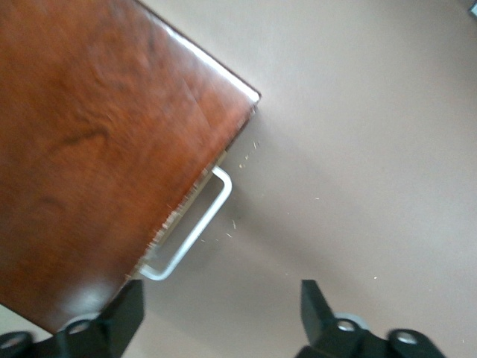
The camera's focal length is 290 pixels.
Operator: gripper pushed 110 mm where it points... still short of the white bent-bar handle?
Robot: yes
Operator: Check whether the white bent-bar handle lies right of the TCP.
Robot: no
